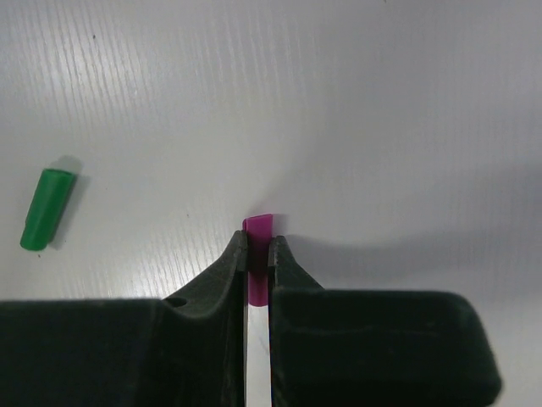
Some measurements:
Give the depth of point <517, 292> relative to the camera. Around 15.1 centimeters
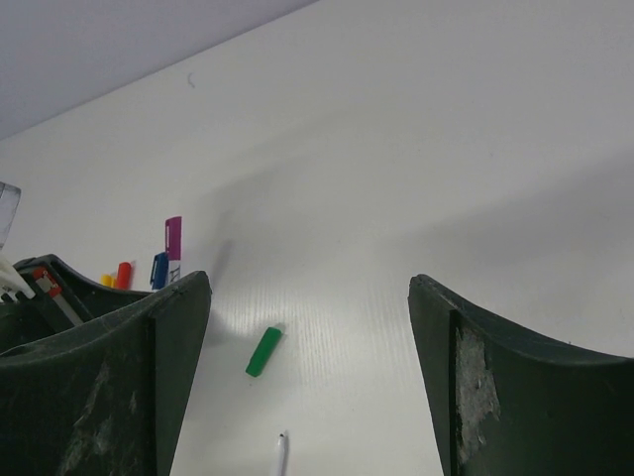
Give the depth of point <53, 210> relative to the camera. Around 53.3 centimeters
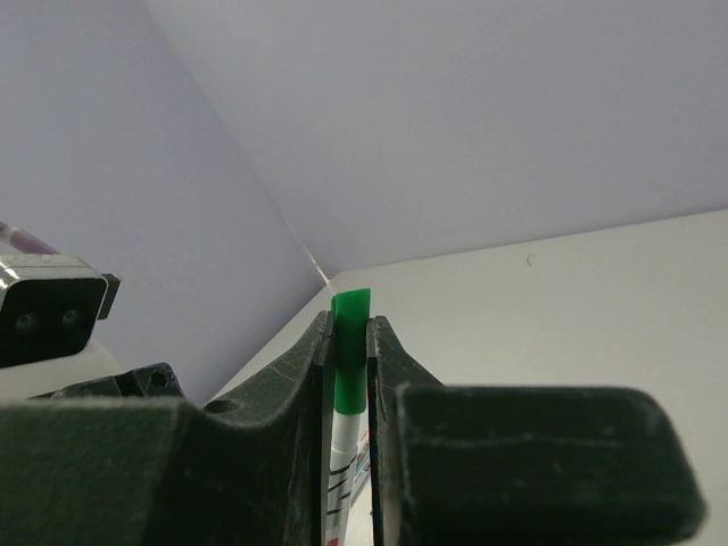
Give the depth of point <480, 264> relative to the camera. Around 71.4 centimeters
